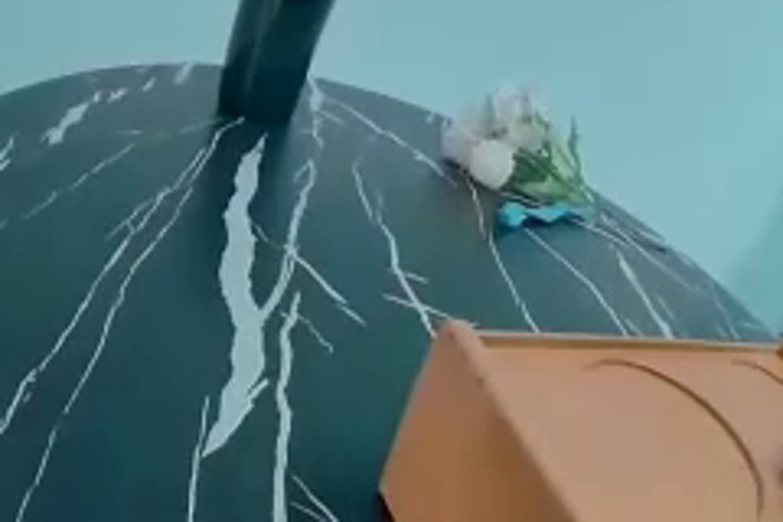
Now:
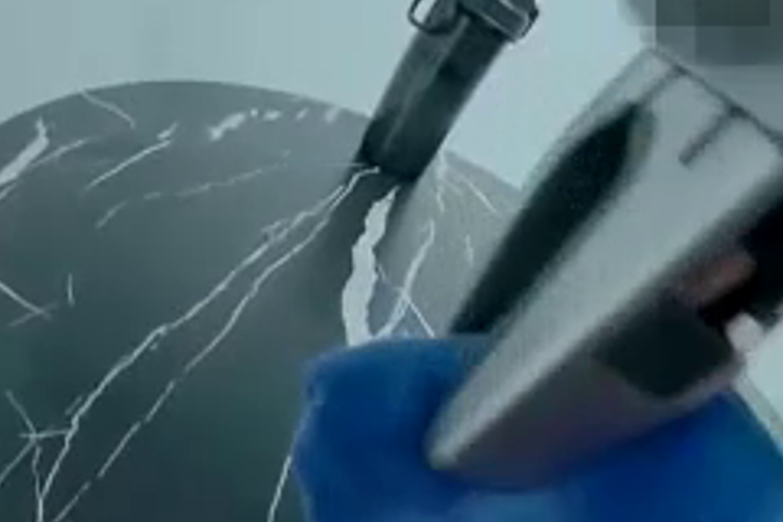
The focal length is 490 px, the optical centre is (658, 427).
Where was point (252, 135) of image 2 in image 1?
[96, 123]
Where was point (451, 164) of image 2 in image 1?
[325, 92]
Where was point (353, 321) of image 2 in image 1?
[236, 295]
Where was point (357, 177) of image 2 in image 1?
[219, 135]
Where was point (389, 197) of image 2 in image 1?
[259, 146]
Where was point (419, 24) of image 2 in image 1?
out of view
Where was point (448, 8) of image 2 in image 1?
out of view
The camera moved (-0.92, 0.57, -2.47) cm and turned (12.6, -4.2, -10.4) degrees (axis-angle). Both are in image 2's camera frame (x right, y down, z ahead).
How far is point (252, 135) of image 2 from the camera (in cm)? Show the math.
In image 1: (96, 123)
Lens distortion: too large to triangulate
Depth ~ 28.6 cm
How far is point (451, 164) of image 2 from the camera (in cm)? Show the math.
In image 1: (325, 92)
Lens distortion: too large to triangulate
Depth ~ 53.9 cm
